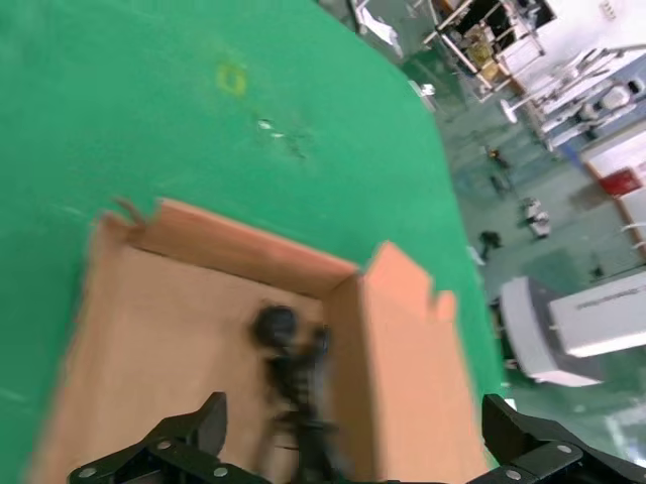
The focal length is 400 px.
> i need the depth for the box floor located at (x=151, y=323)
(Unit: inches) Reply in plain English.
The photo places the box floor located at (x=151, y=323) at a depth of 10.4 inches.
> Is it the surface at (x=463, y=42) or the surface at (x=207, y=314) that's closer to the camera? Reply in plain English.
Checking the surface at (x=463, y=42) against the surface at (x=207, y=314), the one with less depth is the surface at (x=207, y=314).
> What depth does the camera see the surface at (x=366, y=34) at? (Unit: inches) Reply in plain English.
The camera is separated from the surface at (x=366, y=34) by 124.9 inches.
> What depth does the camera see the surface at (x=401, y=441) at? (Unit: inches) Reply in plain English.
From the lens, the surface at (x=401, y=441) is about 12.8 inches away.
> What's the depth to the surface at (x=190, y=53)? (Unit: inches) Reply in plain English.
The surface at (x=190, y=53) appears at a camera distance of 16.0 inches.
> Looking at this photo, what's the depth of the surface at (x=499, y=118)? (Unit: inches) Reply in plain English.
The z-distance from the camera to the surface at (x=499, y=118) is 179.4 inches.
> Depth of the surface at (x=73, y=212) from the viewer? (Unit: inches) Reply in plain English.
The photo places the surface at (x=73, y=212) at a depth of 10.4 inches.
